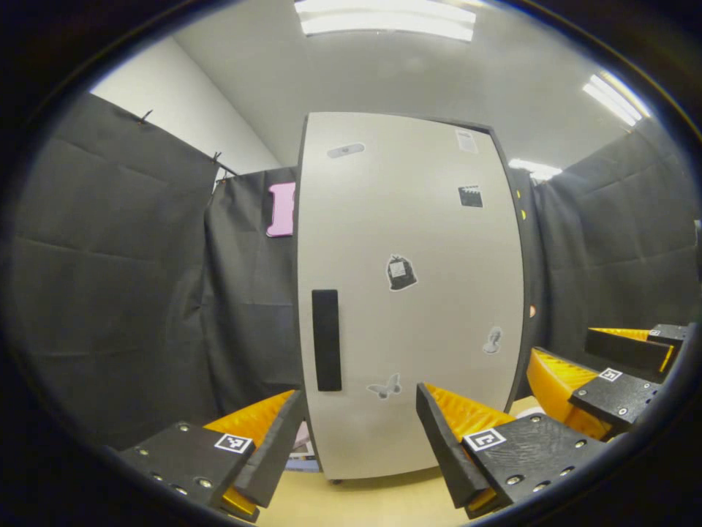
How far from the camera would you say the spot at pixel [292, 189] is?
124.9 centimeters from the camera.

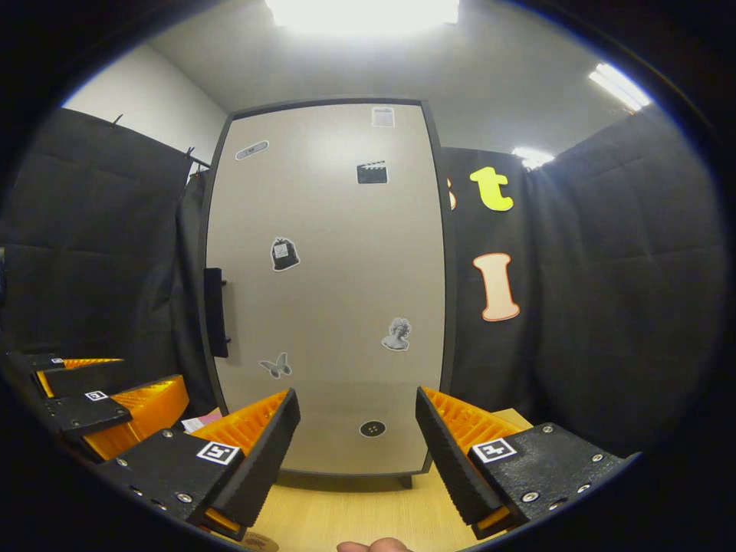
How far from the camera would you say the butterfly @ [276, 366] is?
31.0 centimeters from the camera.

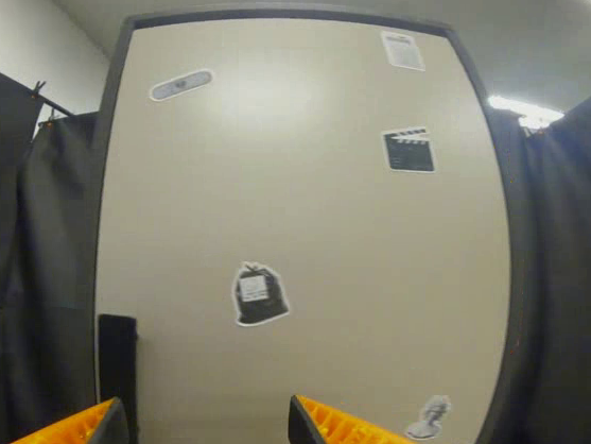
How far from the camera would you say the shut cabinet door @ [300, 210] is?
25.4 centimeters from the camera.

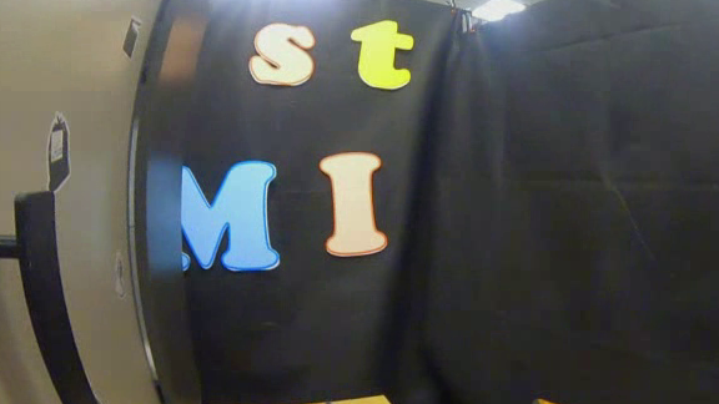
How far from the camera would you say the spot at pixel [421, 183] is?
113.4 centimeters from the camera.

